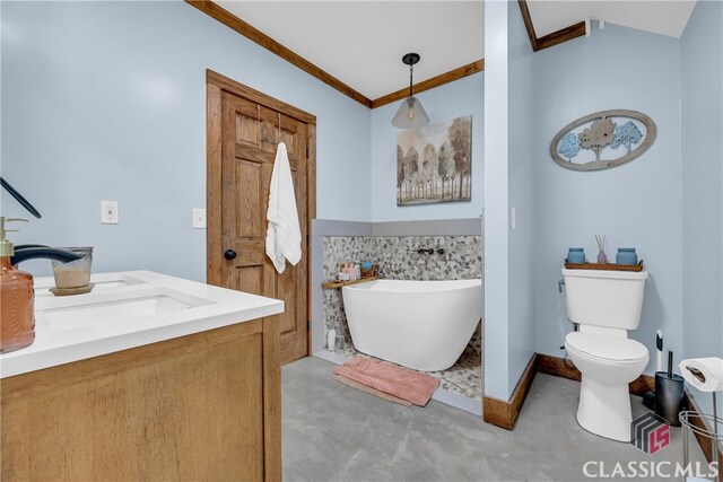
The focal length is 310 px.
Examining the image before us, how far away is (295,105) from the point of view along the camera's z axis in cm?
244

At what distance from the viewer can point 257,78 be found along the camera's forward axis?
218 centimetres

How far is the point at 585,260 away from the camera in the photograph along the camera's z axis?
208cm

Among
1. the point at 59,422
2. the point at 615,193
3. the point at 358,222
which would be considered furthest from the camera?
the point at 358,222

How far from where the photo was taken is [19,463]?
0.43 meters

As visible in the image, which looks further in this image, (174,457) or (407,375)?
(407,375)

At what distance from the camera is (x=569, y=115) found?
2176mm

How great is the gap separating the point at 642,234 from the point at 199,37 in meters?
3.01

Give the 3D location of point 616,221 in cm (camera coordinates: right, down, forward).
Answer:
(168, -13, 202)

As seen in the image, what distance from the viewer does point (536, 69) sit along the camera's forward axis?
90.7 inches

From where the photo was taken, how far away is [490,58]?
163 cm

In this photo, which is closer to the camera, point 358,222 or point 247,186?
point 247,186

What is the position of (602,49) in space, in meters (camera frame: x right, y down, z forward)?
(1.62, -1.29, 2.06)

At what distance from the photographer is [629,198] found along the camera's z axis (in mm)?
1982

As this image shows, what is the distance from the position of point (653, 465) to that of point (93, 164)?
9.44 feet

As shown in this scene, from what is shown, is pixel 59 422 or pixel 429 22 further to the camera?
pixel 429 22

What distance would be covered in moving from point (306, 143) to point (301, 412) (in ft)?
6.46

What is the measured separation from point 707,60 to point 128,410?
2.53m

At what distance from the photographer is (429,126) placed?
2.87 m

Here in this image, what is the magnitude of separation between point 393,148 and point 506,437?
2.51 meters

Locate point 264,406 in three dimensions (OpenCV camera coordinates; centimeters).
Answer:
(-22, 39, 71)

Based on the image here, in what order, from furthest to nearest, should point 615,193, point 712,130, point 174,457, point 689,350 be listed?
point 615,193 → point 689,350 → point 712,130 → point 174,457

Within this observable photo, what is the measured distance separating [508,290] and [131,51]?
2329mm
